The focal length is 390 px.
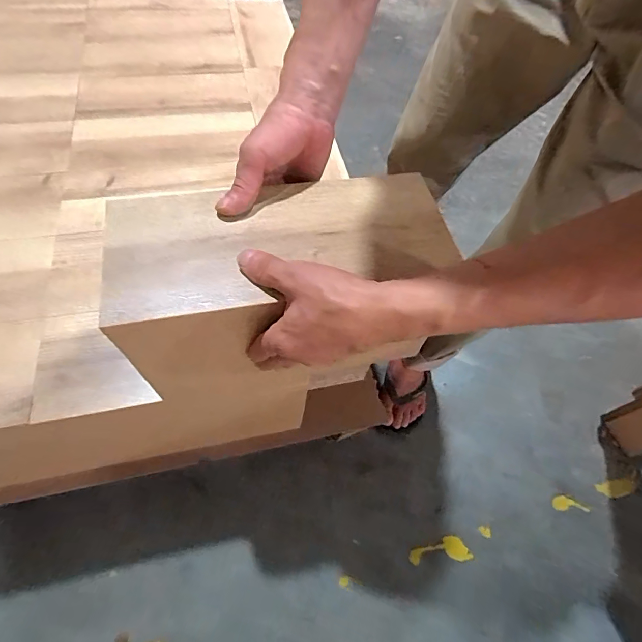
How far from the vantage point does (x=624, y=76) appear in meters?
0.385

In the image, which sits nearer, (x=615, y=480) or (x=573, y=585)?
(x=573, y=585)

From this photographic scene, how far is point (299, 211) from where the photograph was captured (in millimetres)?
364

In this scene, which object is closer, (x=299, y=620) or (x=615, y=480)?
(x=299, y=620)

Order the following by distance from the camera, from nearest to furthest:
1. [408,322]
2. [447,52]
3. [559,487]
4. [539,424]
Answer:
[408,322]
[447,52]
[559,487]
[539,424]

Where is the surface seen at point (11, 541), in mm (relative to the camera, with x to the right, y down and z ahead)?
(-536, 382, 681)

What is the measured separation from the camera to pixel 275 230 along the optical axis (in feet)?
1.144

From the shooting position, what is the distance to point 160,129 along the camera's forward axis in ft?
2.228

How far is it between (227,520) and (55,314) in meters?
0.484

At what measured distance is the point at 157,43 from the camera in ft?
2.747

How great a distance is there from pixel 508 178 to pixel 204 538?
146.1cm

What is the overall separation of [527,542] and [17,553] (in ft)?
3.048

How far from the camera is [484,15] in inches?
18.65

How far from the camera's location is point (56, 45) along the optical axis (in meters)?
0.817

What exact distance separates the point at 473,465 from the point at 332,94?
0.780m

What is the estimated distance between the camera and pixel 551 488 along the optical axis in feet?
2.710

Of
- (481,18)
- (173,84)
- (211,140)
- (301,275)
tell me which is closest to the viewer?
(301,275)

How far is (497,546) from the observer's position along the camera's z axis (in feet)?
2.472

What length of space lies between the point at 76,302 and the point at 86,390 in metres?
0.125

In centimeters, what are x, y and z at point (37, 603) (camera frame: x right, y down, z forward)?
(-46.9, 46.7, 64.8)

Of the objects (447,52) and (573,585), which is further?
(573,585)

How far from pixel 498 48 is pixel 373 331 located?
0.459 meters

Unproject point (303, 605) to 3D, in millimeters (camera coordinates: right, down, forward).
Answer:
(-31, 499, 687)
